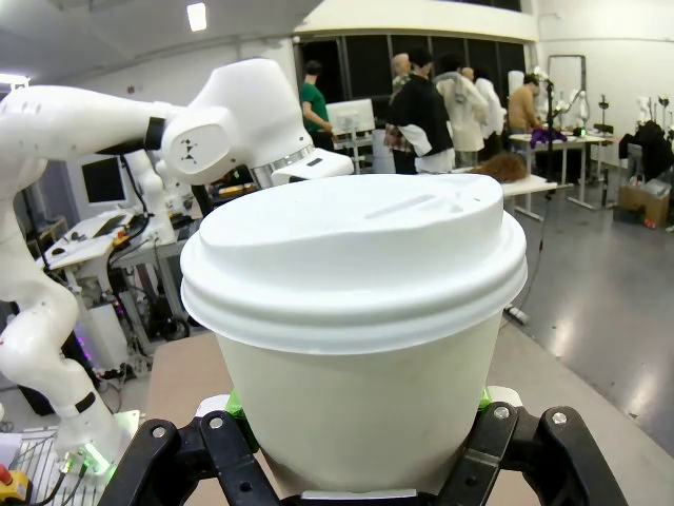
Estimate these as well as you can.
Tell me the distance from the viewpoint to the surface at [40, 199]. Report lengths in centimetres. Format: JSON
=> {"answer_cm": 413.0}
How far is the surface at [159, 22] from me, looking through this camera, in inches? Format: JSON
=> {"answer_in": 132.8}
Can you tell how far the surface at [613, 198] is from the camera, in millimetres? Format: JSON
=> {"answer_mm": 4190}
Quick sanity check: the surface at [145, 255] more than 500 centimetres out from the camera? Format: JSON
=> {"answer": false}
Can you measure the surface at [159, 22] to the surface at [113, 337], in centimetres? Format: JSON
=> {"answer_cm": 345.0}
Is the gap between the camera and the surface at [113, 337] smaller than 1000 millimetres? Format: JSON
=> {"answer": false}
